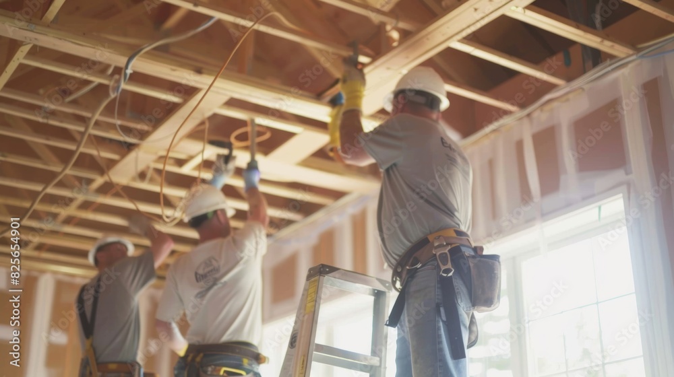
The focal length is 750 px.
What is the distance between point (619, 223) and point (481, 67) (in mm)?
1473

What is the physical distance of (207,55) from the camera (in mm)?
4676

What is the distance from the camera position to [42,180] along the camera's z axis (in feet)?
18.4

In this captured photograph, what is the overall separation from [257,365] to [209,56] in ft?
6.53

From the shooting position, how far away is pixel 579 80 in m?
3.84

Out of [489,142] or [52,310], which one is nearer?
[489,142]

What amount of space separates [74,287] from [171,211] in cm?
153

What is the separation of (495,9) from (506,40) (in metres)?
1.13

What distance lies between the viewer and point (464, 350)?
2.55 meters

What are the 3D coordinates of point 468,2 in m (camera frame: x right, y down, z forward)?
(0.59, -0.84, 3.35)

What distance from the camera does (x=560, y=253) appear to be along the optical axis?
151 inches

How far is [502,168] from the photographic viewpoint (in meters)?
4.18

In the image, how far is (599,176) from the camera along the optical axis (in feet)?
11.9

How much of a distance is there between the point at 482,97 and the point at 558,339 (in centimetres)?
140

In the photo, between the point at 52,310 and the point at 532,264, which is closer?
the point at 532,264

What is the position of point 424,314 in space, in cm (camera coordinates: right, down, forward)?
(31, 44, 262)

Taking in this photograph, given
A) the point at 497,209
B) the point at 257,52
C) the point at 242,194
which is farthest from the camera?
the point at 242,194

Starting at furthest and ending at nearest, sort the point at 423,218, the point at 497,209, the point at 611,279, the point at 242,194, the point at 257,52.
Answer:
the point at 242,194 > the point at 257,52 > the point at 497,209 > the point at 611,279 > the point at 423,218

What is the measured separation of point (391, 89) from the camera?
4.12 meters

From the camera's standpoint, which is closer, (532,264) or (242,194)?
(532,264)

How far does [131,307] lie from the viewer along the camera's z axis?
14.2ft

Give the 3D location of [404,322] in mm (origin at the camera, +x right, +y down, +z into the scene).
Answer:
(253, 501, 2793)

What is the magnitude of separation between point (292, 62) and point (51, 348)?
348 centimetres
